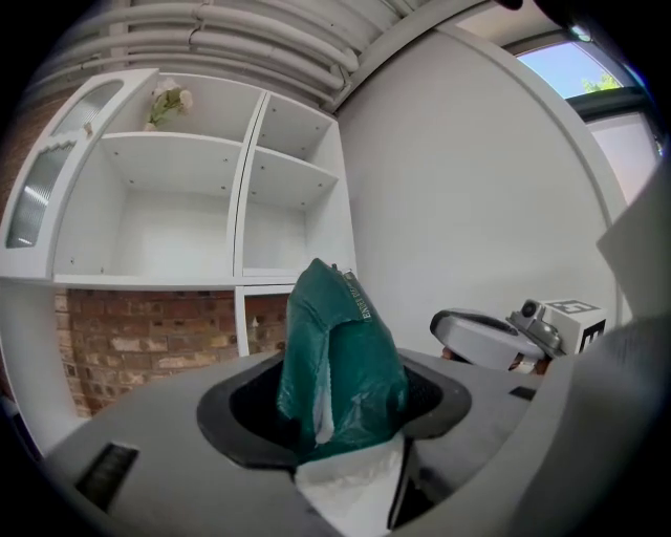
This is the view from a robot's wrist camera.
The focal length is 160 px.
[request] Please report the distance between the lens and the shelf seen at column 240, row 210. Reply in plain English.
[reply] Seen from the camera, the shelf seen at column 240, row 210 lies at a depth of 286 millimetres.
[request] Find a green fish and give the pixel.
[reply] I'd need a view that shows the green fish, and this one doesn't.
